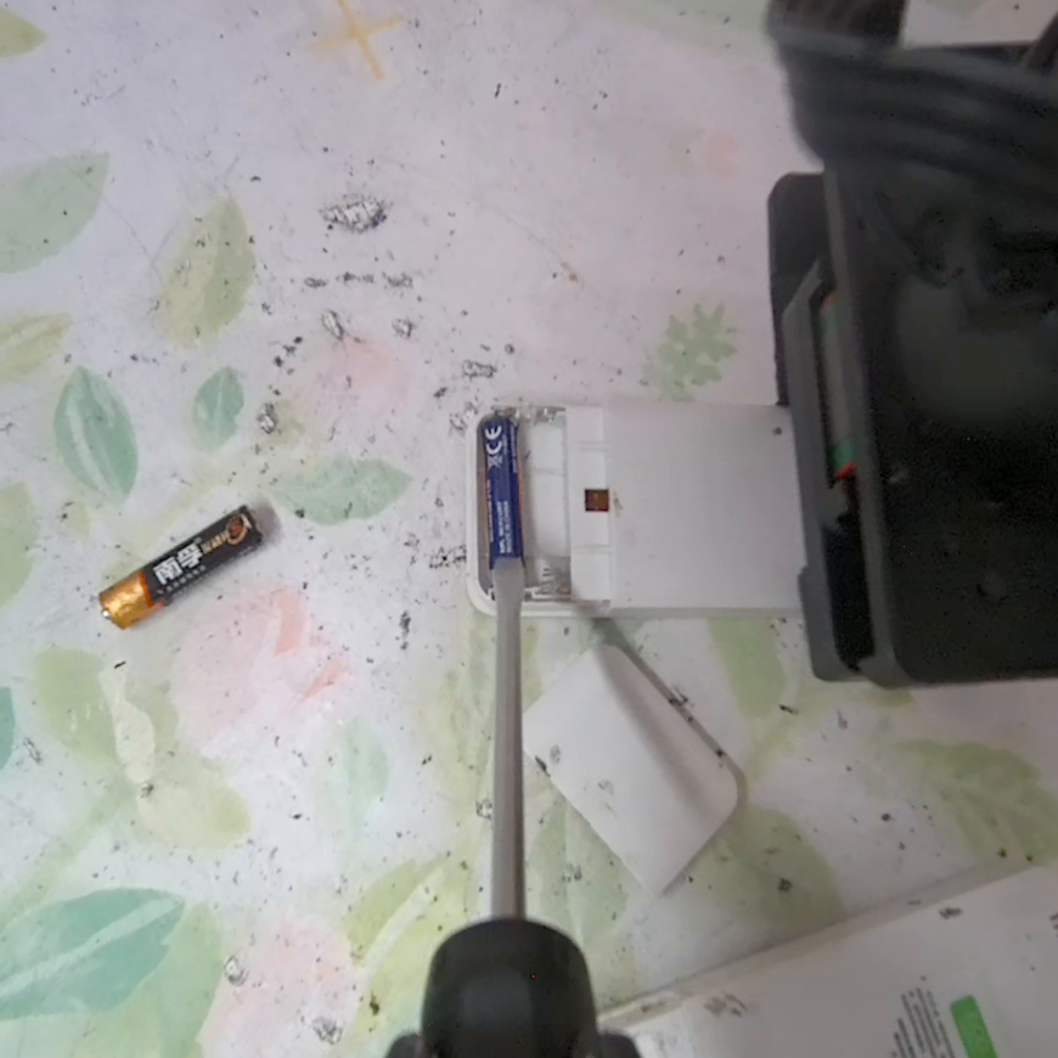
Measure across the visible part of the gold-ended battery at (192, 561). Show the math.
True size ≈ 4.3 cm
Edge pixels: (106, 616), (259, 520)
Apparent size = √((259 - 106)² + (616 - 520)²) = 181 px
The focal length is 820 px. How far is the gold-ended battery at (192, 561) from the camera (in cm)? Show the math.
Depth = focal length × true size / apparent size = 820 × 4.3 / 181 = 19.5 cm
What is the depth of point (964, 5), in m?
0.279
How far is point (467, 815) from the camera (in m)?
0.209
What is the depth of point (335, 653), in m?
0.214
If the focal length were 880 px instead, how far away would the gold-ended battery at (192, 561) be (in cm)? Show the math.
Depth = focal length × true size / apparent size = 880 × 4.3 / 181 = 20.9 cm
